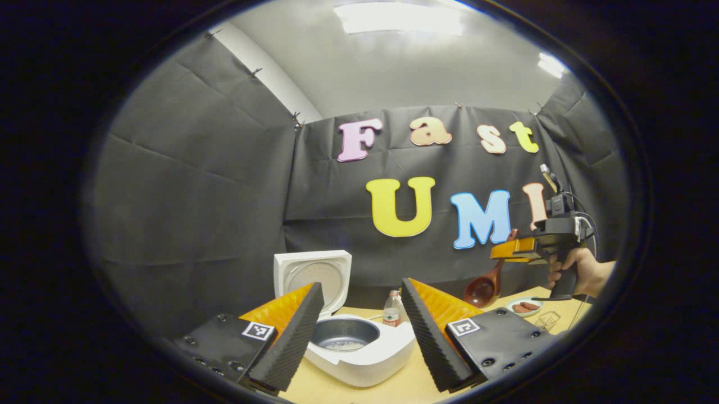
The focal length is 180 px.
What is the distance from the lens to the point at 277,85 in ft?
5.047

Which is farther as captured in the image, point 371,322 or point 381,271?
point 381,271

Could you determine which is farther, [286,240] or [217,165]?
[286,240]

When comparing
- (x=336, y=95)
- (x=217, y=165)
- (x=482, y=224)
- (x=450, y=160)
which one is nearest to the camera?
(x=217, y=165)

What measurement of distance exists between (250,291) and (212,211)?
470 millimetres

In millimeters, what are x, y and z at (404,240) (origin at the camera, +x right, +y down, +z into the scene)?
(215, 202, 843)

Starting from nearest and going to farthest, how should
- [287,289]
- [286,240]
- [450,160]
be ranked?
[287,289] → [450,160] → [286,240]

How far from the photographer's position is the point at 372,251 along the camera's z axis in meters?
0.867

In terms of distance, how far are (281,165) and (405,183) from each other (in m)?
0.775

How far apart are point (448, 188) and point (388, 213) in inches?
13.64

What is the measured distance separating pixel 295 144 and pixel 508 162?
1451 millimetres

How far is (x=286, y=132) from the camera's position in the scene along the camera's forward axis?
1.110 m

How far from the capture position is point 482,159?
824 mm

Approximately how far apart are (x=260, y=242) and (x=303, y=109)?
7.400 feet

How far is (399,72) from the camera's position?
163.3 centimetres

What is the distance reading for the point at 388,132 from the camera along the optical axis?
1.038 m

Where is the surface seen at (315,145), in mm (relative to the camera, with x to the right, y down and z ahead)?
(-304, -463, 1150)

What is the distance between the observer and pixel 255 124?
31.58 inches

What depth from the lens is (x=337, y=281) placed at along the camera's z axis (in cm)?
54.7

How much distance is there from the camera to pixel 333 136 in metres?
1.132

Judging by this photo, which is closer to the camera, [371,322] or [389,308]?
[371,322]

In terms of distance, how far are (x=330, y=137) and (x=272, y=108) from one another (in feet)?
1.571

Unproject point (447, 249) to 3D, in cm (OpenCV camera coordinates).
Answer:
(43.0, 25.0, 78.6)
